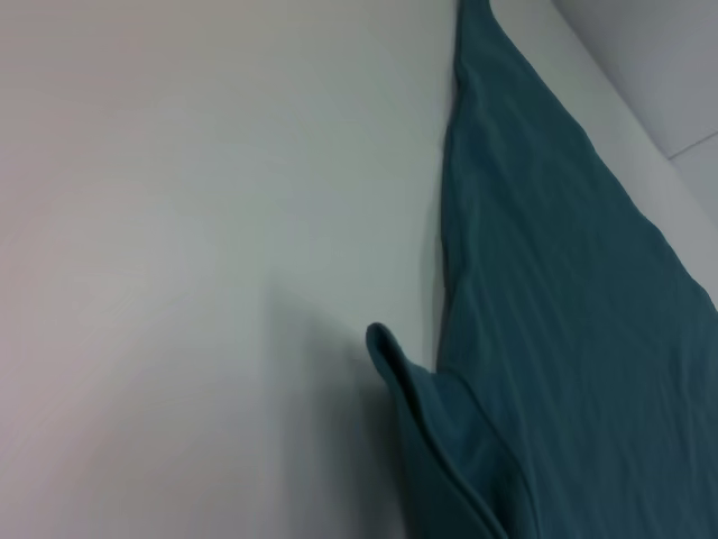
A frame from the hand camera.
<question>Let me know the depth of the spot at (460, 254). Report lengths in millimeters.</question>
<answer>About 340 mm.</answer>
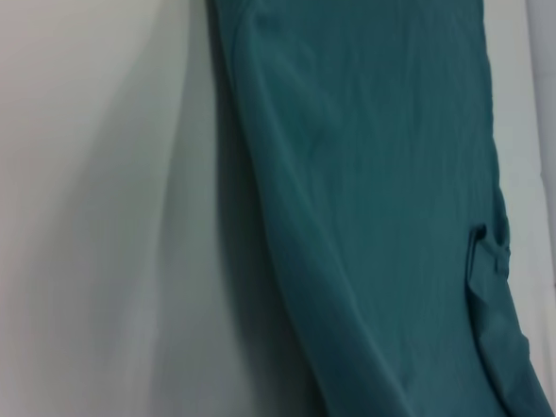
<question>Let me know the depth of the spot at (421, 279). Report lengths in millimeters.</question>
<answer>About 435 mm.</answer>
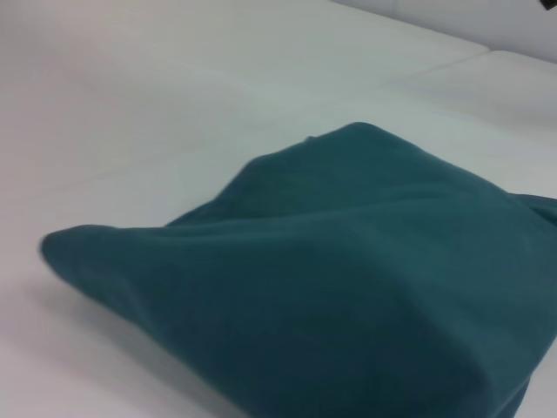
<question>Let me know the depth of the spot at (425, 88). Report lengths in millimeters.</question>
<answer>About 651 mm.</answer>
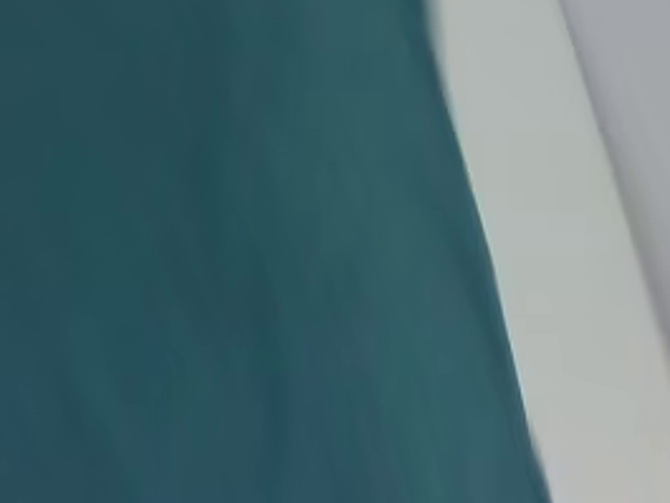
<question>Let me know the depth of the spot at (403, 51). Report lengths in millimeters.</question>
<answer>About 790 mm.</answer>
